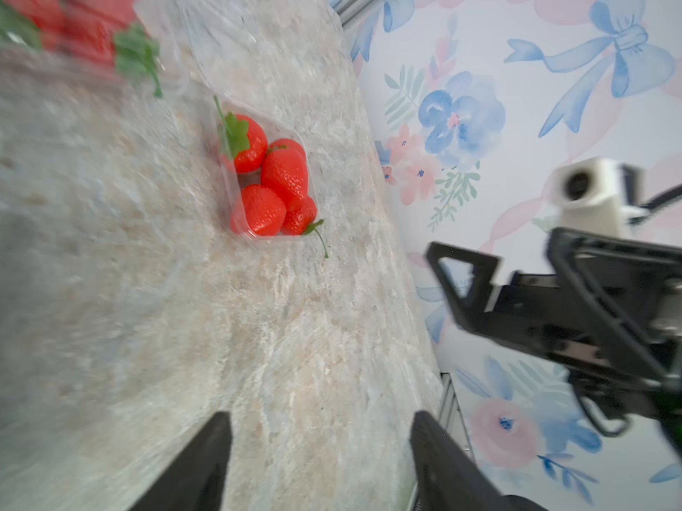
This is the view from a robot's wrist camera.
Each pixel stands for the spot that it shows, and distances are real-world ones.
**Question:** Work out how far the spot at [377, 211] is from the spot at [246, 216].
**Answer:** 12.9 in

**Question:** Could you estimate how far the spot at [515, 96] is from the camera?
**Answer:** 19.9 in

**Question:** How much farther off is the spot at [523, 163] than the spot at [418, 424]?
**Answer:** 16.8 in

